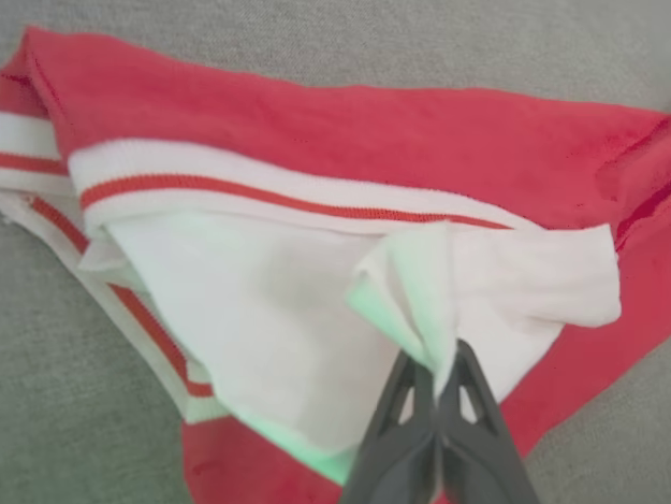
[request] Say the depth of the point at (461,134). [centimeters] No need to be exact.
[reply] 23 centimeters
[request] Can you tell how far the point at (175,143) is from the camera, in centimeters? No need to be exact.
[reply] 17 centimeters
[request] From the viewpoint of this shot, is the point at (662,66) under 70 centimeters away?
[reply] yes
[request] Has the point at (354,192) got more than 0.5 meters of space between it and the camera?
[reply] no
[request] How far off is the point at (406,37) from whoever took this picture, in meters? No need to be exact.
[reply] 0.25 meters
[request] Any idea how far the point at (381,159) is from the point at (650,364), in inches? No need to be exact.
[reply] 7 inches
